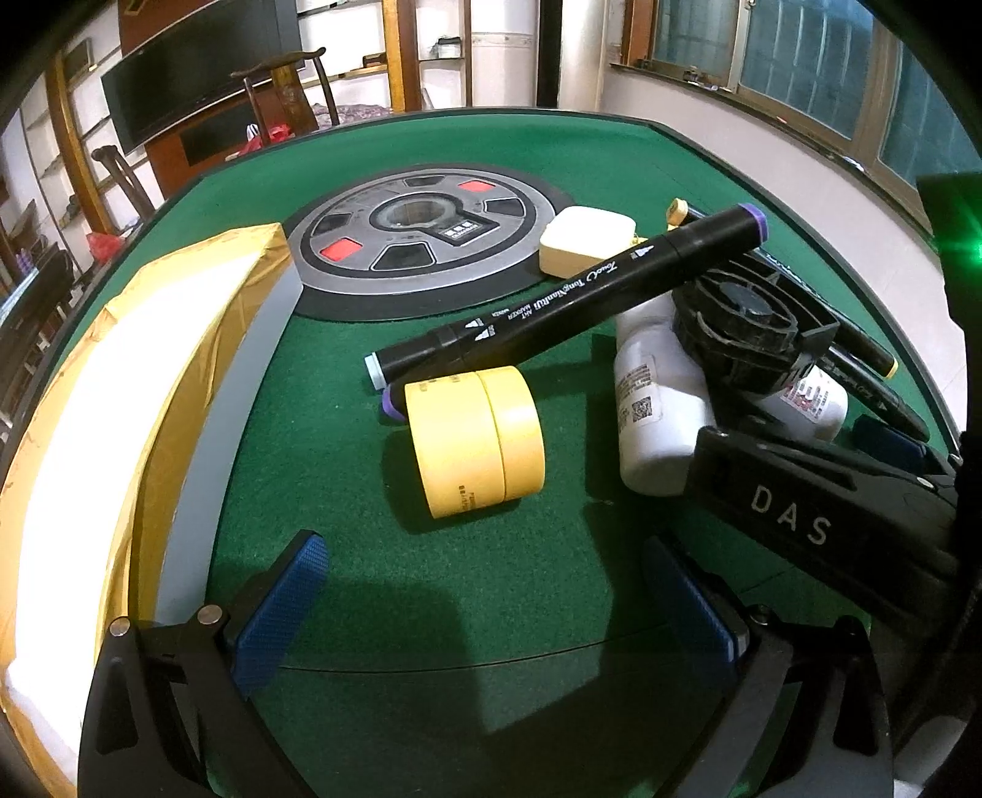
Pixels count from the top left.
Do you know how wide the tape roll at [475, 447] is in centimeters? Digits only.
2.0
Tell me the actual length of the tape roll at [475, 447]. (Unit: centimeters) Digits only.
3.5
Give an estimate of the distance between the green felt table at [429, 589] and the tape roll at [475, 447]. (Unit: centimeters) Digits only.
4.9
